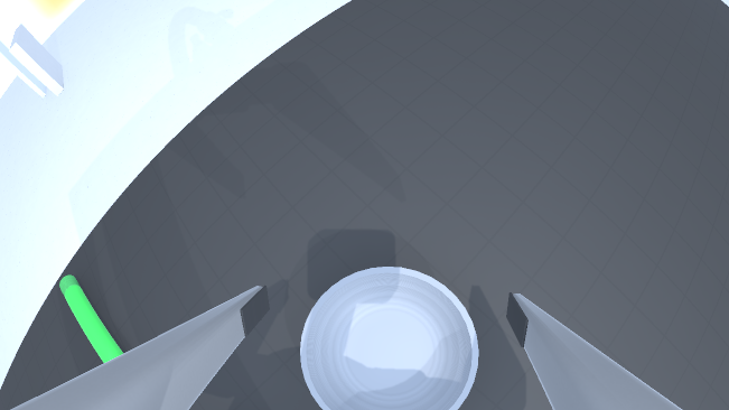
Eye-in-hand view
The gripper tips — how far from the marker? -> ~212 mm.
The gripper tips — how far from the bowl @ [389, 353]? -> ~52 mm.
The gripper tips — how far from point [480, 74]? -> ~170 mm.
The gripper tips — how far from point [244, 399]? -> ~111 mm.
